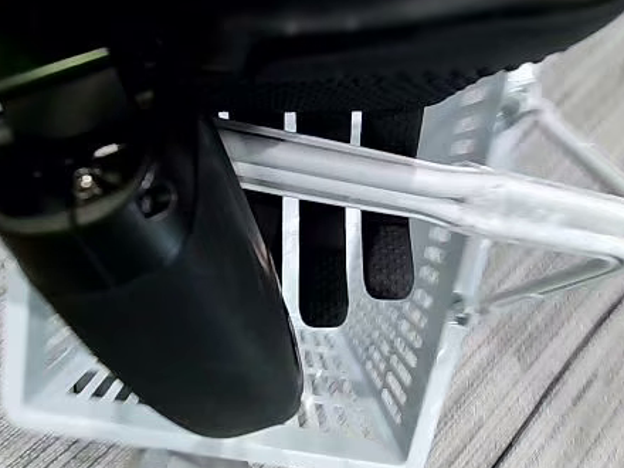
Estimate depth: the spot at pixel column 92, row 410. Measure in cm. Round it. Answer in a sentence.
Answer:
In camera coordinates, the spot at pixel column 92, row 410 has a depth of 24 cm.
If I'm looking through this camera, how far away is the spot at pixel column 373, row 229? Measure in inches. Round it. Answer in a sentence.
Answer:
From the lens, the spot at pixel column 373, row 229 is about 5 in away.
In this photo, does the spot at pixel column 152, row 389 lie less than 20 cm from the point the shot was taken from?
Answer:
yep
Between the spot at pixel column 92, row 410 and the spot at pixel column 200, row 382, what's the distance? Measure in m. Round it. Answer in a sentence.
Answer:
The spot at pixel column 92, row 410 and the spot at pixel column 200, row 382 are 0.20 m apart.
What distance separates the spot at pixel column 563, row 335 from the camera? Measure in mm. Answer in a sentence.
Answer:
The distance between the lens and the spot at pixel column 563, row 335 is 704 mm.
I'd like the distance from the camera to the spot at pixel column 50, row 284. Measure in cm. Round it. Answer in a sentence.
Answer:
In this image, the depth of the spot at pixel column 50, row 284 is roughly 6 cm.
